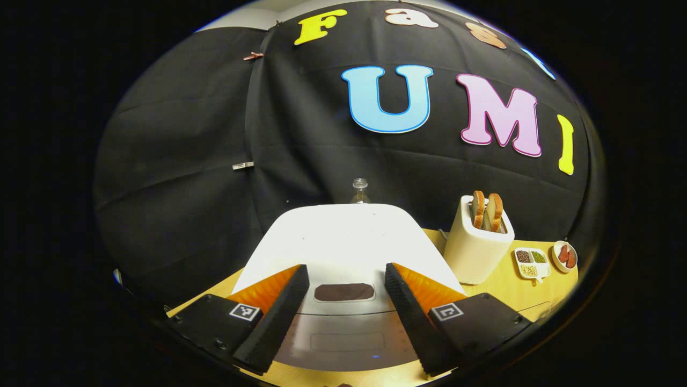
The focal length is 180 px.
### Estimate depth: the point at column 329, row 147. [m] A rough figure will do.
0.61 m

### which one closer to camera, the point at column 472, row 226 or the point at column 373, row 128?
the point at column 472, row 226

### Is the point at column 203, row 177 nearer the camera than the point at column 359, row 181, or is it the reverse?
the point at column 359, row 181

### From where this photo was taken, how far away is the point at column 374, row 82 (m)? A rough figure will do.
0.46 m

### Range to the point at column 257, row 91 (m)? A rough figure will do.
0.60 m

